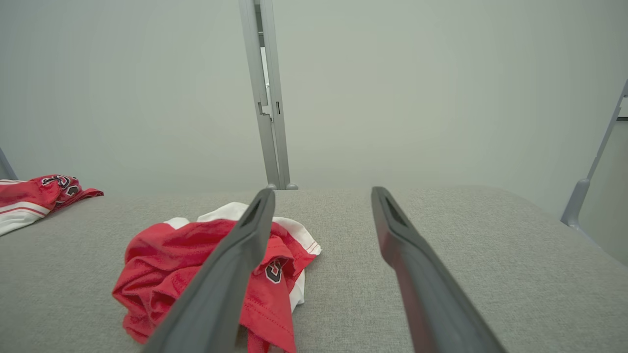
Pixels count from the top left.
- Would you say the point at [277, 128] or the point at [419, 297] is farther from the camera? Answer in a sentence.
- Between the point at [419, 297] and the point at [277, 128], the one that lies farther from the camera is the point at [277, 128].
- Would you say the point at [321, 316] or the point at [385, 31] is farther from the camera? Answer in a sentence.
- Between the point at [385, 31] and the point at [321, 316], the one that lies farther from the camera is the point at [385, 31].
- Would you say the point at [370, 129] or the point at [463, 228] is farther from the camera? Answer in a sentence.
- Between the point at [463, 228] and the point at [370, 129], the one that lies farther from the camera is the point at [370, 129].
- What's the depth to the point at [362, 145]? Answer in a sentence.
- From the viewpoint of this photo, the point at [362, 145] is 732 millimetres away.
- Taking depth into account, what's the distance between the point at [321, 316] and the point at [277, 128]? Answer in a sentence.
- The real-world distance between the point at [321, 316] and the point at [277, 128] is approximately 582 millimetres.
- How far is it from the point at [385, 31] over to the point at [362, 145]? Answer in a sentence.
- As the crow flies, the point at [385, 31] to the point at [362, 145] is 303 millimetres.
